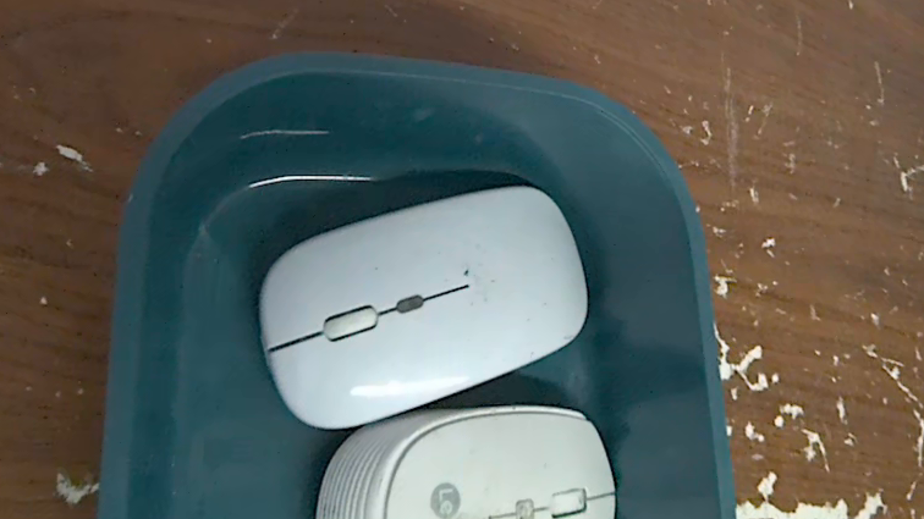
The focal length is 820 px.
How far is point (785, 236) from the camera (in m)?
0.358
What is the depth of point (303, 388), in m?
0.238
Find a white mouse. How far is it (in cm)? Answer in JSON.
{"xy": [407, 305], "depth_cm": 24.8}
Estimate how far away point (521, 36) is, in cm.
32.4
